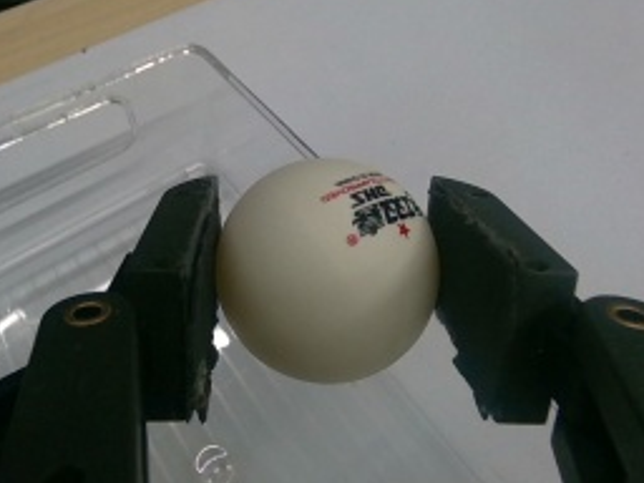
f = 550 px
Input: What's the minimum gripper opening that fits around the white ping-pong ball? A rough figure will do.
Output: My estimate is 3 centimeters.
